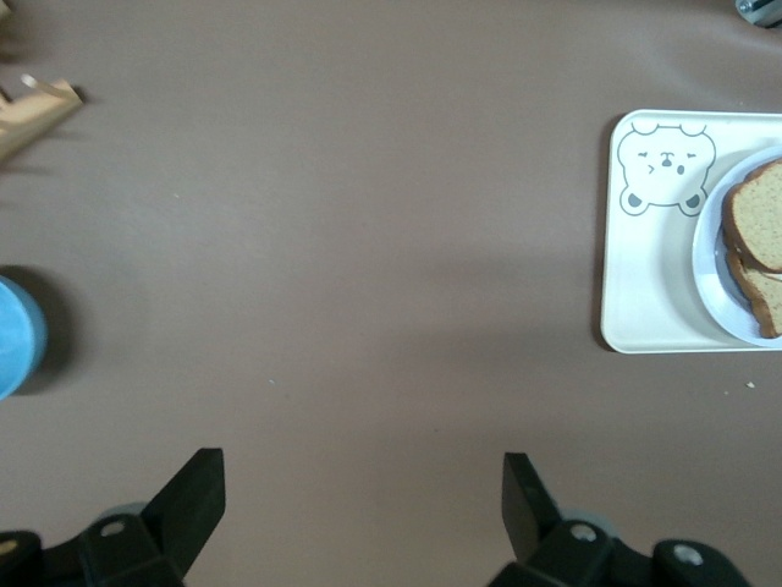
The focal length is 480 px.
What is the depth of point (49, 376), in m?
0.491
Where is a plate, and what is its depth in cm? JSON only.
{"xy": [721, 294], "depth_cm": 52.6}
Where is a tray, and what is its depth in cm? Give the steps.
Pixel: (672, 155)
Endpoints: (685, 352), (697, 111)
Apparent size = √((697 - 685)² + (352 - 111)²) = 241 px
Physical size ≈ 27.0 cm
Distance = focal length × physical size / apparent size = 480 × 27.0 / 241 = 53.8 cm
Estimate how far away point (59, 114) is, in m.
0.453
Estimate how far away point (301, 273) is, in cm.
50.1
